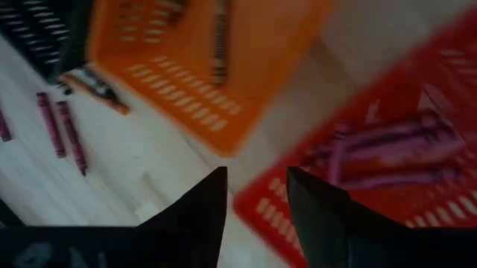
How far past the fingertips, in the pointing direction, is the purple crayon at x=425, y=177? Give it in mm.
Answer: 46 mm
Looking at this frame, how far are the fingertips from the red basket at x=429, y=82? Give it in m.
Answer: 0.12 m
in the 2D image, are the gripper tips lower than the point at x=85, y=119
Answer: yes
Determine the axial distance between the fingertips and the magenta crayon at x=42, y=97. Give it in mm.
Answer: 170 mm
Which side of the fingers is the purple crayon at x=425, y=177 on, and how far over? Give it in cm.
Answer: 11 cm to the right
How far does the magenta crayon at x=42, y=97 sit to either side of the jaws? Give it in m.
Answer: 0.23 m to the left
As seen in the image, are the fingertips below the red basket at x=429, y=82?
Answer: yes
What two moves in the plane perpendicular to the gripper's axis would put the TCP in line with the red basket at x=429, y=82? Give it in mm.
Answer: 103 mm to the right, 37 mm up
